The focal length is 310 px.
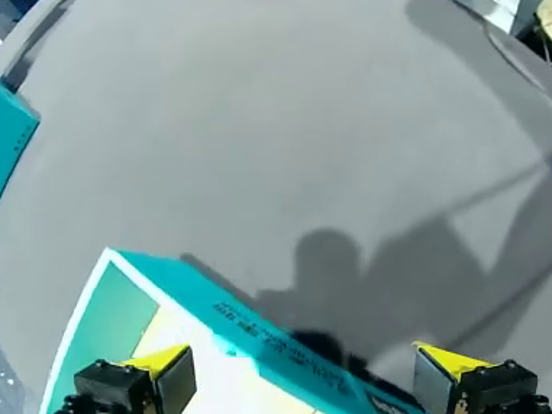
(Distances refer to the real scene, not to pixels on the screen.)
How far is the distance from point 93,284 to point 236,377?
0.185 meters

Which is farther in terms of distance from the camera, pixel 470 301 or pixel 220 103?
pixel 220 103

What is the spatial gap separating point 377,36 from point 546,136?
0.301 meters

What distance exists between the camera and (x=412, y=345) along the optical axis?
285 mm

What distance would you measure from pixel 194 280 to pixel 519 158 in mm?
433

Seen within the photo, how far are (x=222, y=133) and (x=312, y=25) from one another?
0.710ft

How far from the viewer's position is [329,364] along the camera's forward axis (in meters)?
0.275

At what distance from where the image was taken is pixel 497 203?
0.310 m

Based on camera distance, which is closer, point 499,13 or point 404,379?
point 404,379

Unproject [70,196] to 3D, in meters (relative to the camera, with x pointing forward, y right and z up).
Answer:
(0.376, -0.302, 0.025)

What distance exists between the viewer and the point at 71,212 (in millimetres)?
369

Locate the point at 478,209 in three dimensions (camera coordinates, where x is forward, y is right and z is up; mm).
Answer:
(311, 242, 3)

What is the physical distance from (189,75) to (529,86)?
52.8 cm

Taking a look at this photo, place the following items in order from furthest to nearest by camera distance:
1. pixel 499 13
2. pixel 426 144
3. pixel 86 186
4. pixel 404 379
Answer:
pixel 499 13
pixel 86 186
pixel 426 144
pixel 404 379

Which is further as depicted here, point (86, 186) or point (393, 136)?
point (86, 186)

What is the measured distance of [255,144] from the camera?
358mm

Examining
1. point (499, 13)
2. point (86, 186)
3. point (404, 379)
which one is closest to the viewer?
point (404, 379)

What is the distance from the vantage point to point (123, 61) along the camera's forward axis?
1.396 feet

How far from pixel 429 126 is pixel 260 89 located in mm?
220

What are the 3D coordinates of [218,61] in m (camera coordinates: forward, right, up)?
(0.397, -0.087, 0.207)

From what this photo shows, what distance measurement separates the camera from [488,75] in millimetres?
353

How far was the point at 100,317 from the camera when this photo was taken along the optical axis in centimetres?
21.7

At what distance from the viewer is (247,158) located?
1.163ft
